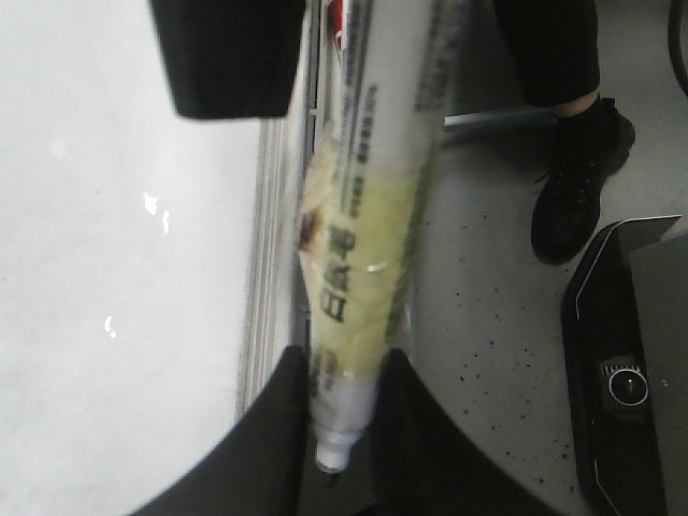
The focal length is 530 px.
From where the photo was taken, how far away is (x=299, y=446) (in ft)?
0.267

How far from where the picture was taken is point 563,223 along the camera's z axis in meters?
0.964

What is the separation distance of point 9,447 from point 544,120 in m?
1.071

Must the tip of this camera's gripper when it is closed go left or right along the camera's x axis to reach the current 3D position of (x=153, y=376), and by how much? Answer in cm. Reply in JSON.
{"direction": "left", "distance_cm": 6.2}

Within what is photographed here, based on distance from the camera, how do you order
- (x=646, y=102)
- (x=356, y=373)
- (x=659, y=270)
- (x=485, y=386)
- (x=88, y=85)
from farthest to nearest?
(x=646, y=102) → (x=485, y=386) → (x=659, y=270) → (x=88, y=85) → (x=356, y=373)

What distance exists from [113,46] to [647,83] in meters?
1.123

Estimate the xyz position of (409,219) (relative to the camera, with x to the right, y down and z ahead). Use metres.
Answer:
(0.010, -0.003, 0.083)

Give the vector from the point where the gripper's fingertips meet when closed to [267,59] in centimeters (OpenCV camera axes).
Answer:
(-1.8, -7.6, 1.3)

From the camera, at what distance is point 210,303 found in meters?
0.189

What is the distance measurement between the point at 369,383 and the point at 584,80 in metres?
0.854

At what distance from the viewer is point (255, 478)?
6.8 cm

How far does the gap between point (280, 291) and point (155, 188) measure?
2.31 inches

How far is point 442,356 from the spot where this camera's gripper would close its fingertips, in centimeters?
91.6

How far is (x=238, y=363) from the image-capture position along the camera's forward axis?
187 mm

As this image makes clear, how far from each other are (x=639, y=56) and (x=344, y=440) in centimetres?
120.6

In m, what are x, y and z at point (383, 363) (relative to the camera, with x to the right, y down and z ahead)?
(0.007, 0.023, 0.098)

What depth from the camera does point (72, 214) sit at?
0.175 meters

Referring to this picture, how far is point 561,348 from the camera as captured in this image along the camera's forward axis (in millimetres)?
942

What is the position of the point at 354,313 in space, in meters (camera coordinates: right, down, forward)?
(0.002, 0.013, 0.089)

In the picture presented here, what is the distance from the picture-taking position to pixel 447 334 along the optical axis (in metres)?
1.003

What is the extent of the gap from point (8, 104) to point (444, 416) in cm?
16.8

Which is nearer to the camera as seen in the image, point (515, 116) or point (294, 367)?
point (294, 367)

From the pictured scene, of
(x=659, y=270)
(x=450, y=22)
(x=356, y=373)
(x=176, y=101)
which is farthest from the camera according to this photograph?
(x=659, y=270)

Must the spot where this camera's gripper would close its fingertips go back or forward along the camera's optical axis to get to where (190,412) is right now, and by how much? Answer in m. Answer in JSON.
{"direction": "forward", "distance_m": 0.059}

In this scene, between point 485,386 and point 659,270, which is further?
point 485,386

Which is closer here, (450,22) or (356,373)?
(450,22)

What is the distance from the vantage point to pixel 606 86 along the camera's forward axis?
1072 millimetres
